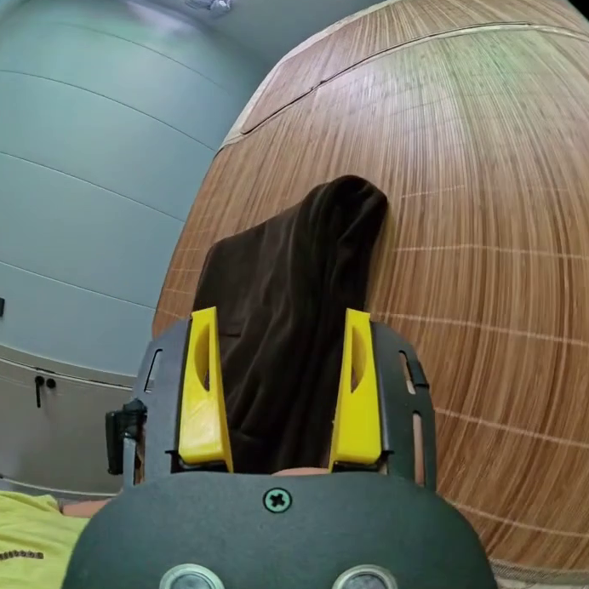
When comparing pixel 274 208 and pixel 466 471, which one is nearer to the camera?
pixel 466 471

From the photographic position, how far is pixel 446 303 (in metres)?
0.175

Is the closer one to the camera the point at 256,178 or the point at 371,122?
the point at 371,122

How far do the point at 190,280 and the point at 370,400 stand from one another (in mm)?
635

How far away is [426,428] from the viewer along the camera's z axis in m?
0.062

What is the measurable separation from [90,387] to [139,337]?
426 mm

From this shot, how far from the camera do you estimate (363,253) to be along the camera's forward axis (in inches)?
9.24

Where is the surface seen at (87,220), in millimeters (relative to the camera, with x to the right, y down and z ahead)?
(-1096, -433, 943)

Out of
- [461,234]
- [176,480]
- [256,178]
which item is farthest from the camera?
[256,178]

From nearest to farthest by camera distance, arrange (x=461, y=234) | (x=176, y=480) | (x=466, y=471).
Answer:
(x=176, y=480)
(x=466, y=471)
(x=461, y=234)

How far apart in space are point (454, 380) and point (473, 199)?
164 millimetres

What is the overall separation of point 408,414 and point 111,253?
4.788 feet

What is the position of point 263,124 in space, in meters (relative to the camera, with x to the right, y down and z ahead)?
(-0.091, -0.537, 0.643)

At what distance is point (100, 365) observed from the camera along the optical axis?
103.0 centimetres

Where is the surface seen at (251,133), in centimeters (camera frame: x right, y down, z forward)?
(-13.5, -53.9, 68.6)

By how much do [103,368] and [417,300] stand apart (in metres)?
1.525

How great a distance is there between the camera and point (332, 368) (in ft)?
0.691

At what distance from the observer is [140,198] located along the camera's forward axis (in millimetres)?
1132

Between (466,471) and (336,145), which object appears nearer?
(466,471)

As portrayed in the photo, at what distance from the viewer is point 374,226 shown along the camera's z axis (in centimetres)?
24.6

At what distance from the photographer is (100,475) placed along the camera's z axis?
944 millimetres

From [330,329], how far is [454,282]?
118mm

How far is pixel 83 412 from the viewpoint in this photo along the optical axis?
2.991 feet
